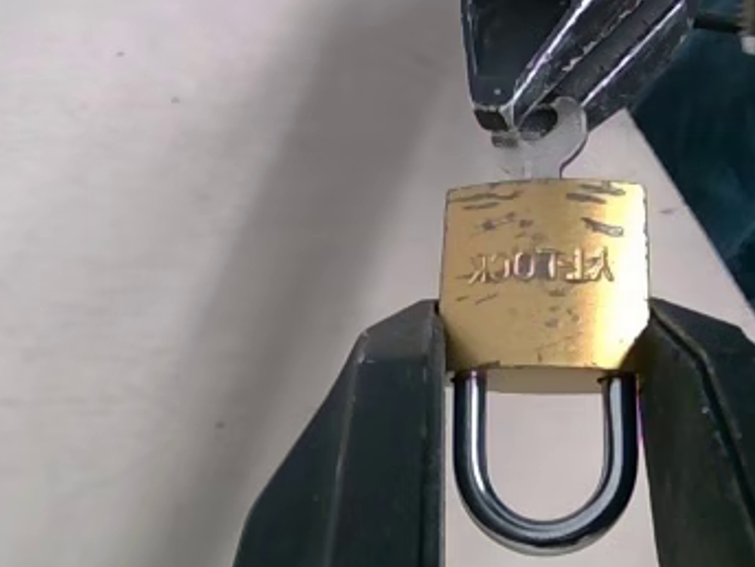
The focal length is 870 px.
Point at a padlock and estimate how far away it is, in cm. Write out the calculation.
Location: (545, 262)
Opposite edges: (544, 181), (544, 552)
Size in the image = 552 − 181 = 371 px
True size ≈ 3.9 cm
Depth = focal length × true size ÷ size in the image = 870 × 3.9 ÷ 371 = 9.1 cm
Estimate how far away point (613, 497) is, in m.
0.08
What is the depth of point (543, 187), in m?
0.09
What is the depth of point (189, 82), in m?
0.24
